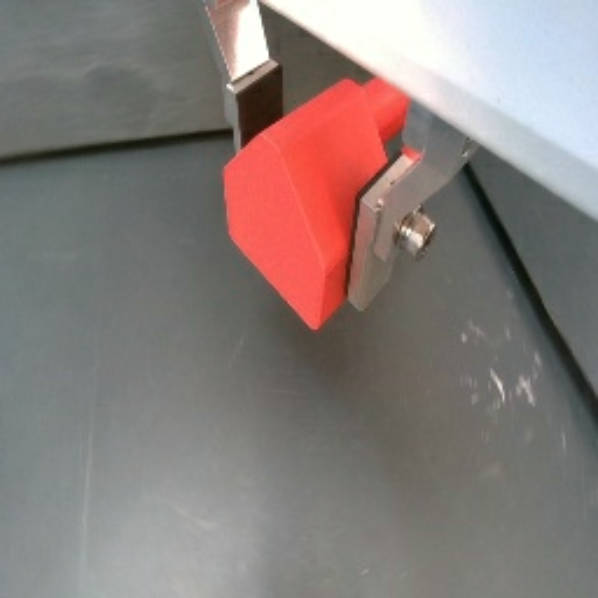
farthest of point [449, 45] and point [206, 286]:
point [206, 286]
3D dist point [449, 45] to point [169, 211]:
20 cm
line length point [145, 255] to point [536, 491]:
23 cm
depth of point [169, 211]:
24 cm
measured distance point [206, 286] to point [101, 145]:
12 cm
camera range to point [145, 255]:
22 cm
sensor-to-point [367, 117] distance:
13 cm
